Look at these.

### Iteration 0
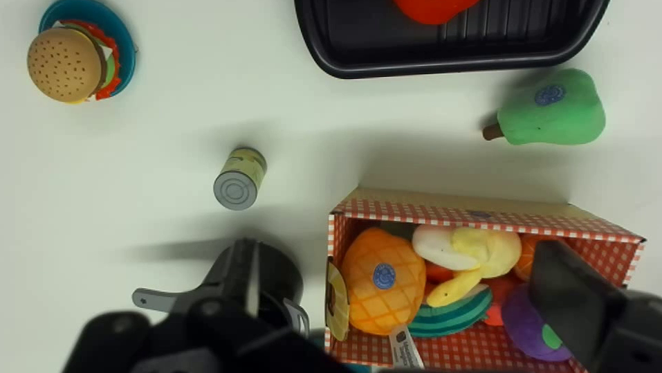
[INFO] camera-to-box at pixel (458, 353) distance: 54.4 cm
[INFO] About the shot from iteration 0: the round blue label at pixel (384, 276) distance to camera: 45.4 cm

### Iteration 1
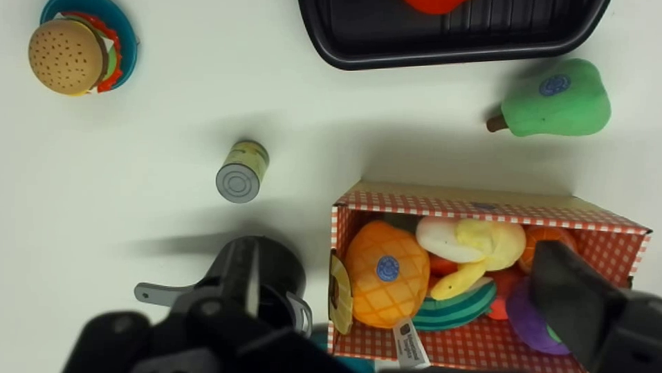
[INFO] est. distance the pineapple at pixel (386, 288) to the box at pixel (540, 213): 15.4 cm
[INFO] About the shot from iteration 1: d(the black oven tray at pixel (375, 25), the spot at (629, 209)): 32.8 cm
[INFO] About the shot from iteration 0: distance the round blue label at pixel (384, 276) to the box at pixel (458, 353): 15.7 cm

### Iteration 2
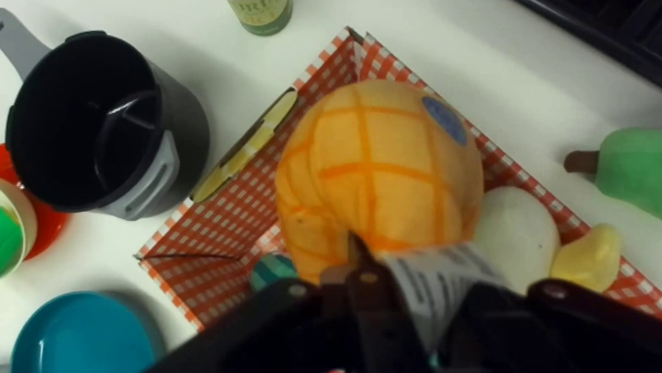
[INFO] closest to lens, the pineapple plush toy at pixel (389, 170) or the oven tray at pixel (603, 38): the pineapple plush toy
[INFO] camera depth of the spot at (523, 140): 35.9 cm

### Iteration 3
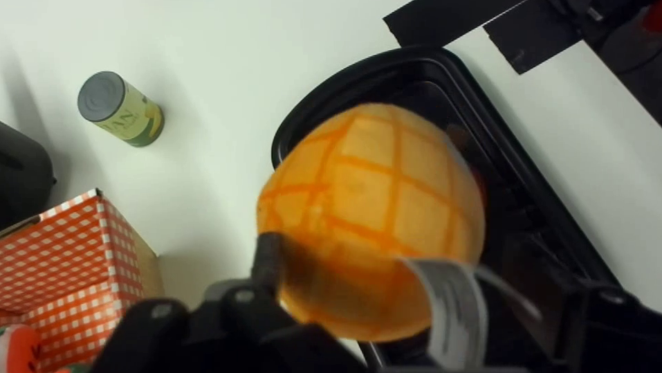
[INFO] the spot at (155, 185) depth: 42.2 cm
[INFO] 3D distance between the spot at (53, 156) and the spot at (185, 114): 13.6 cm

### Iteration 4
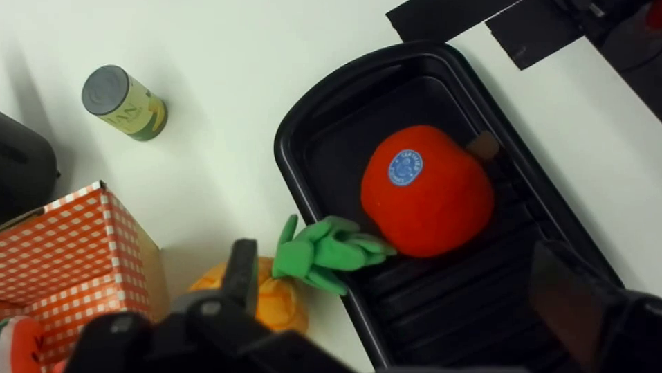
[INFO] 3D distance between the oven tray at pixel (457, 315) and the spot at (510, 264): 4.9 cm
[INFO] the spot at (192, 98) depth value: 43.9 cm
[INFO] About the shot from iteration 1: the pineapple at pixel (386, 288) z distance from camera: 44.6 cm
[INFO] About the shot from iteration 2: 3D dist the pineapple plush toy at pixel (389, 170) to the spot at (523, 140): 25.1 cm
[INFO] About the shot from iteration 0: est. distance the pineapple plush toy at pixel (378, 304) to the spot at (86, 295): 39.7 cm
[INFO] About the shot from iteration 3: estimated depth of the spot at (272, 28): 43.7 cm
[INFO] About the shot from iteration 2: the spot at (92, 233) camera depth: 38.3 cm
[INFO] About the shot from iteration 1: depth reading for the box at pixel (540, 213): 46.8 cm
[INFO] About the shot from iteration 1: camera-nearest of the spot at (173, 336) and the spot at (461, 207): the spot at (173, 336)
